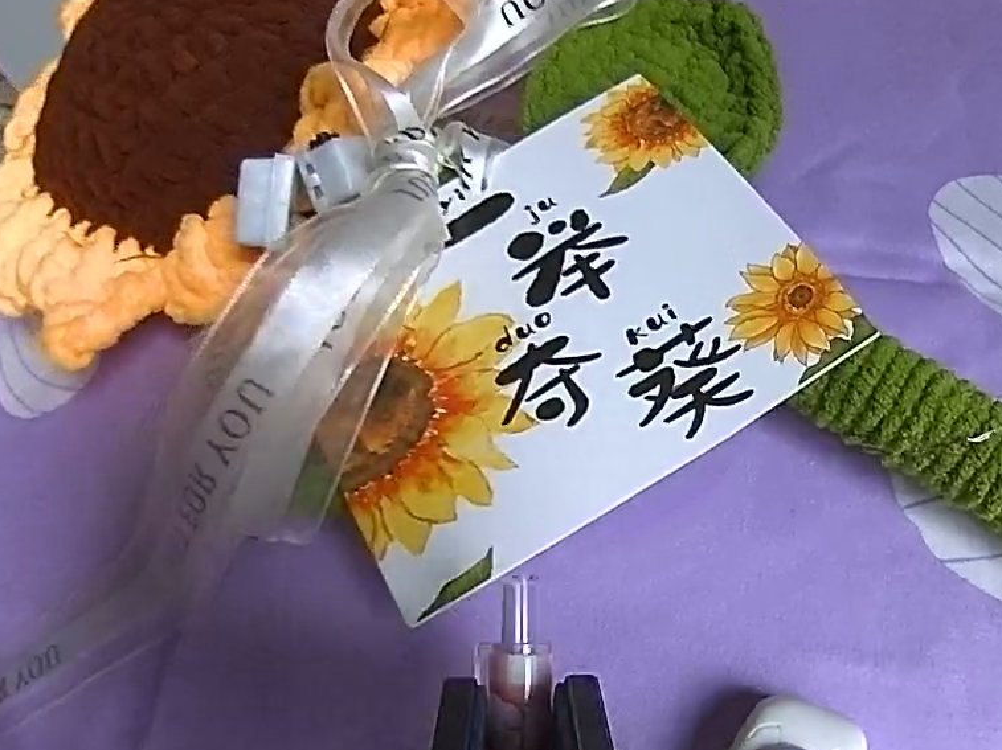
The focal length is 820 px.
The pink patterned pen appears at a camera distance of 11.7 cm.
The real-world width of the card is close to 10.5 cm.
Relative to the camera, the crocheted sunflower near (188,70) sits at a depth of 19.5 cm.
